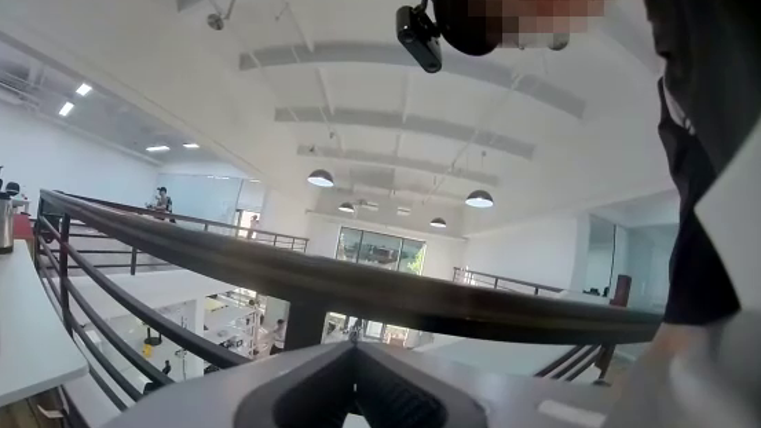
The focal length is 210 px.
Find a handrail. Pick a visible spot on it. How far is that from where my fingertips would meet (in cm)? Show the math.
Where the fingertips would meet: at (367, 339), depth: about 11.0 cm
Handrail: at (329, 284), depth: about 26.4 cm
Ahead = object depth - fingertip depth = 26.4 - 11.0 = 15.4 cm
Right of the fingertips: about -3.9 cm
Down from the fingertips: about -0.1 cm
Distance = sqrt(ahead^2 + right^2 + down^2) = sqrt(15.4^2 + (-3.9)^2 + (-0.1)^2) = 15.9 cm
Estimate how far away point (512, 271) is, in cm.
363.2
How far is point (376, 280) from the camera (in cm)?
25.7
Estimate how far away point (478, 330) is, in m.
0.237
